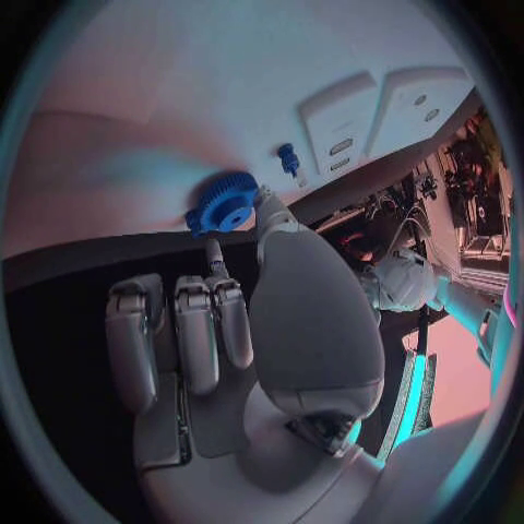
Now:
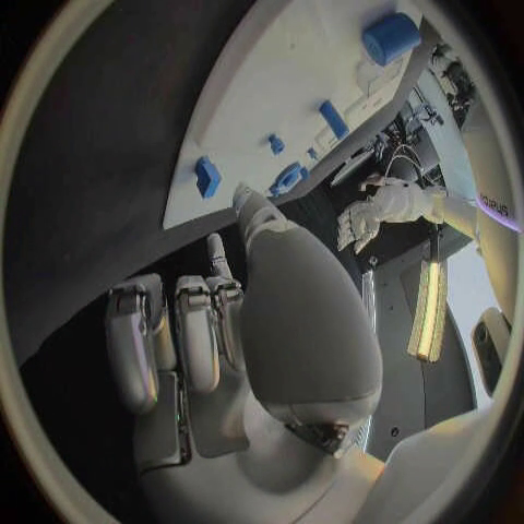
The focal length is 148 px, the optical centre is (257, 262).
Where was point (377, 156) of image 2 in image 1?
[366, 216]
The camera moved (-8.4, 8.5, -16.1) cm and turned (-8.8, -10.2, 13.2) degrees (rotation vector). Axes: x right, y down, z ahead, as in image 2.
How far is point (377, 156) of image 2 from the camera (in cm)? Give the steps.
In image 1: (366, 216)
Lens distortion: too large to triangulate
Depth ≈ 108.5 cm
